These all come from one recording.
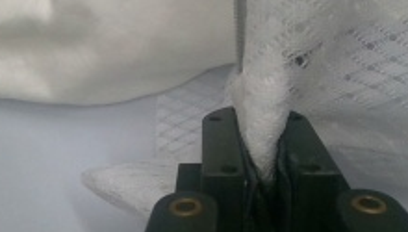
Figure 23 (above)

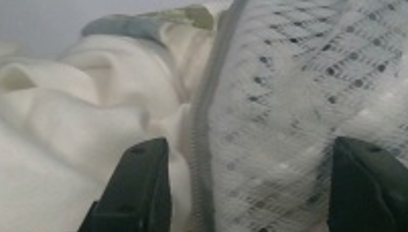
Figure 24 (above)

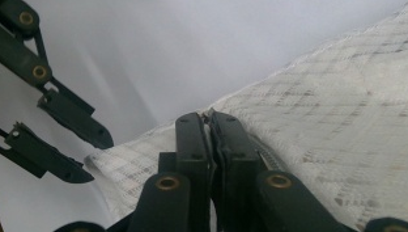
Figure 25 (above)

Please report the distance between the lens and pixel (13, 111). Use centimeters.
Maybe 19.7 centimetres.
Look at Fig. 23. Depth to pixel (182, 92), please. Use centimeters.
Maybe 17.9 centimetres.
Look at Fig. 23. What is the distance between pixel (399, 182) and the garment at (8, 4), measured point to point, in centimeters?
It's about 18.3 centimetres.
